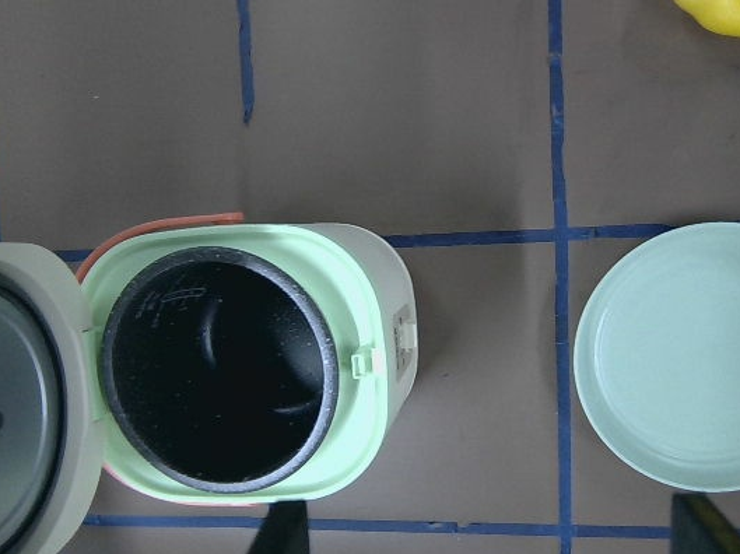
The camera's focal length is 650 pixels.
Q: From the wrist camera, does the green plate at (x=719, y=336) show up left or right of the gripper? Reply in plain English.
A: Looks like right.
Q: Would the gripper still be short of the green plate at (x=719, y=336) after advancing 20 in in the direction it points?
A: No.
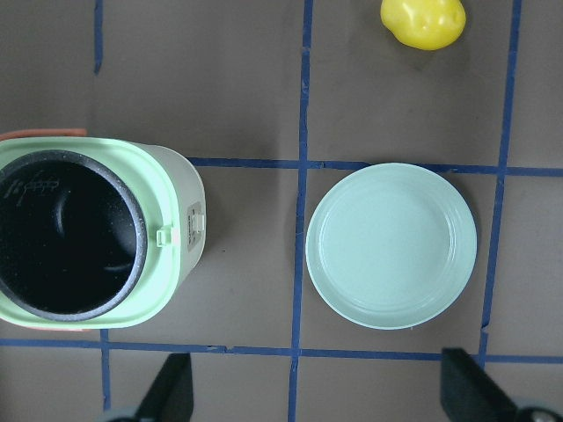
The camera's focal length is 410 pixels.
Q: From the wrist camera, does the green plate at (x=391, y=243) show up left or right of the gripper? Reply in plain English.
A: Looks like right.
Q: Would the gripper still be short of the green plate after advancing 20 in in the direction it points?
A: No.
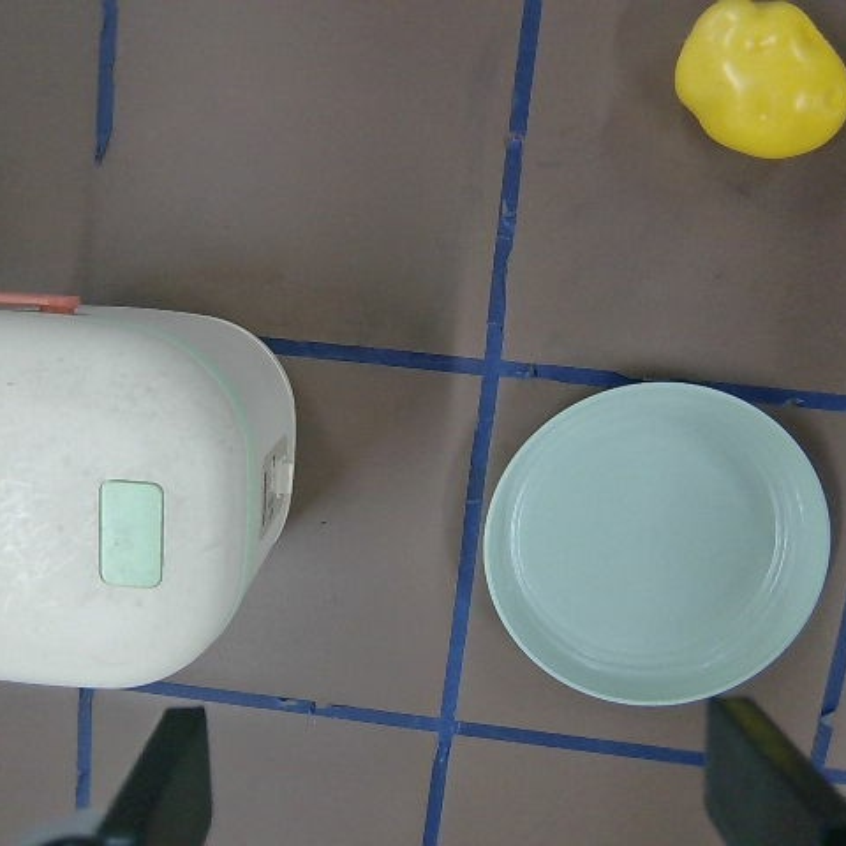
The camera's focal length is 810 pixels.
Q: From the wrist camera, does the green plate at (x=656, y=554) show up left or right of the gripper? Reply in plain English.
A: Looks like right.
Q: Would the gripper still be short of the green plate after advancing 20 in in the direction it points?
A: No.
